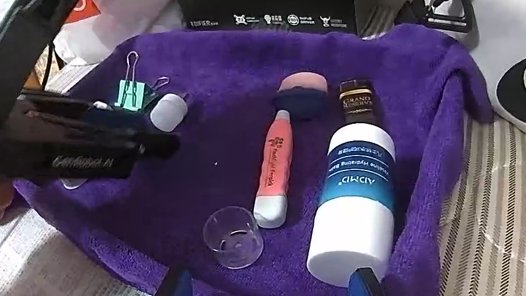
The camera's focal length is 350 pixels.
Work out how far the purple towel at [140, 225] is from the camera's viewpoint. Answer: 209 mm.
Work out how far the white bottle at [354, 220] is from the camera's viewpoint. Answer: 138 mm.
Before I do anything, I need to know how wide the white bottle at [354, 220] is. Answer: 31 mm.
